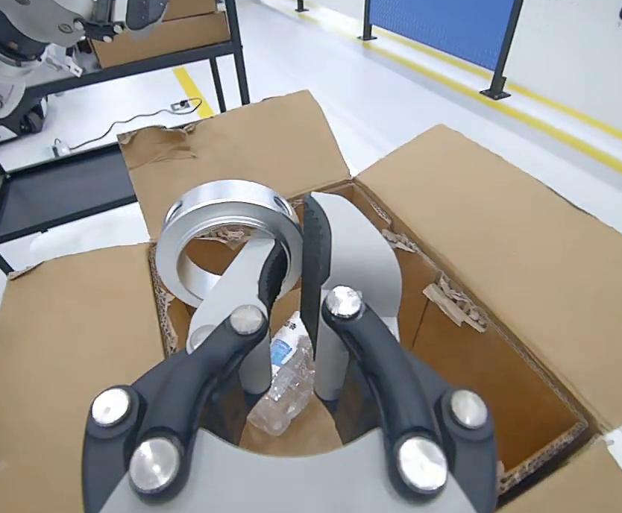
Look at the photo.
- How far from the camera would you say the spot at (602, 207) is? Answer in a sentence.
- From the lens, the spot at (602, 207) is about 55.5 in away.
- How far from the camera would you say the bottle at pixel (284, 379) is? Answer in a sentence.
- From the lens, the bottle at pixel (284, 379) is about 14.7 in away.
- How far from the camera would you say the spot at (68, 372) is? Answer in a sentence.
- From the lens, the spot at (68, 372) is about 10.3 in away.
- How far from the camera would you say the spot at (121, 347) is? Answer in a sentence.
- From the lens, the spot at (121, 347) is about 10.9 in away.
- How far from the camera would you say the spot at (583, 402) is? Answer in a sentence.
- From the lens, the spot at (583, 402) is about 9.2 in away.
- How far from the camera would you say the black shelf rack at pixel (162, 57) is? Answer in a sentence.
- From the lens, the black shelf rack at pixel (162, 57) is about 27.6 in away.
